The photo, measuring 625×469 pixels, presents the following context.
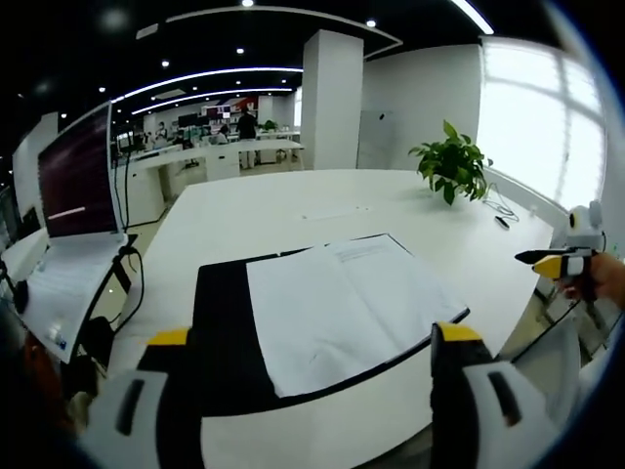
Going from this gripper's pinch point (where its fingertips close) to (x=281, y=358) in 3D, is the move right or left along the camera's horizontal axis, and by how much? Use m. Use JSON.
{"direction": "left", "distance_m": 0.050}

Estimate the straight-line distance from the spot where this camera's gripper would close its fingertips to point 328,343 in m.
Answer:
0.185

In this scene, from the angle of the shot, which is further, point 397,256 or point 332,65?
point 332,65

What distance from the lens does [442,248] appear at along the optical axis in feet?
1.652

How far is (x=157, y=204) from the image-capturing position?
6.830 ft

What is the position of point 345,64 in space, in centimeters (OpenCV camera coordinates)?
(44.0, -244.1, 220.0)

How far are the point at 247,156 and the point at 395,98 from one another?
3450 mm

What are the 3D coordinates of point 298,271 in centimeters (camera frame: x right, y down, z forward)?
(-3.3, 7.5, 41.1)

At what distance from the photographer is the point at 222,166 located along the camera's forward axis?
2.081 metres

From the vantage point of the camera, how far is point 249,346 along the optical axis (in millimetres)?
262

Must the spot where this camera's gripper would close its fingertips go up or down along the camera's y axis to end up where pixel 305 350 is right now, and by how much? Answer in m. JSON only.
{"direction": "down", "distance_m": 0.108}

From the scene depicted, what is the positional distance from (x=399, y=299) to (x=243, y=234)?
413mm

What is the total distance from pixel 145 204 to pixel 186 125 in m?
3.788

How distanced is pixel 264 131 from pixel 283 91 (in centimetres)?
243.9

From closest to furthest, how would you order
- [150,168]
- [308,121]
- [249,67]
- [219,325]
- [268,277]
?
[219,325], [268,277], [150,168], [308,121], [249,67]

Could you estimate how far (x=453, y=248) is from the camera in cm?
50.3

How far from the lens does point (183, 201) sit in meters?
0.744

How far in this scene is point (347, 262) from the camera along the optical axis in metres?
0.432

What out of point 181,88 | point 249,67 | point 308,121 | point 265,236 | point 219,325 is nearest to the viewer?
point 219,325

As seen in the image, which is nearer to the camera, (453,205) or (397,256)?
(397,256)

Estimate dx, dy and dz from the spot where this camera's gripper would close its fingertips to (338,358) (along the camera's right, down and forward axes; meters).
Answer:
(0.029, 0.114, 0.132)

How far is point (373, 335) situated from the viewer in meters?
0.276

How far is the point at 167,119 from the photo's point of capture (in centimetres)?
471.8

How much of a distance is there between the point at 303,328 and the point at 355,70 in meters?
3.314

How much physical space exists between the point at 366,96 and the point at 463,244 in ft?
13.409

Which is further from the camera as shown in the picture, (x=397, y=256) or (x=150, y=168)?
(x=150, y=168)

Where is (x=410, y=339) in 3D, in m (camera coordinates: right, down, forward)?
(0.148, 0.162, 0.261)
